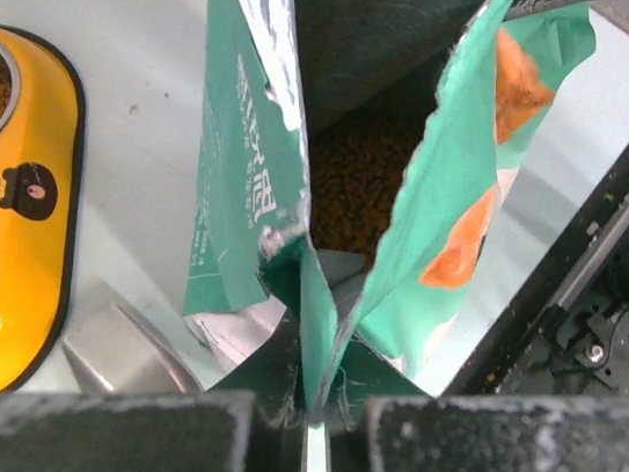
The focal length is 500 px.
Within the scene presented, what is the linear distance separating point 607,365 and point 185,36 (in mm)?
514

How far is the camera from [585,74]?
0.53 meters

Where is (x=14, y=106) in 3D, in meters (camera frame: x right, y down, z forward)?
(-0.262, -0.113, 0.441)

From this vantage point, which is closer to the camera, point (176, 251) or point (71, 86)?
point (176, 251)

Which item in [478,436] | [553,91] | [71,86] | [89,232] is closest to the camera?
[478,436]

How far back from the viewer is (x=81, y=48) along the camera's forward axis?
20.19 inches

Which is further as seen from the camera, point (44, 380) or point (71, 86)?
point (71, 86)

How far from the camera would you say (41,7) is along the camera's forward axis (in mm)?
525

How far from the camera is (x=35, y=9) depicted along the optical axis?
1.718ft

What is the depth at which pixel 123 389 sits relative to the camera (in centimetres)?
42.0

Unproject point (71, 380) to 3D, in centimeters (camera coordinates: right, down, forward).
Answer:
(-20.5, 12.3, 42.1)

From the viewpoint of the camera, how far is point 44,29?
51.8cm

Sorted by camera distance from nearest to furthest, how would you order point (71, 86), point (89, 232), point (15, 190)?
point (15, 190)
point (89, 232)
point (71, 86)

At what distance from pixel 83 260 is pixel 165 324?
95mm

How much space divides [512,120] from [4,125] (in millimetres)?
421

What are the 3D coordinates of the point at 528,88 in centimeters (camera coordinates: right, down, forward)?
(8.4, -5.8, 19.5)

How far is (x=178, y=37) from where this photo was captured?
521 millimetres

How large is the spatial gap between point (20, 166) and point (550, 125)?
0.50 meters

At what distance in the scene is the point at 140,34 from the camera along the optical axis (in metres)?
0.52

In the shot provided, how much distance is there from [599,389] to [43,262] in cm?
49.7

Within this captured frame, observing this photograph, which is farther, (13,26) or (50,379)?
(13,26)

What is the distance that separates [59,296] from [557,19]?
423 millimetres

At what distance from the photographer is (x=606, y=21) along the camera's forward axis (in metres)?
0.55
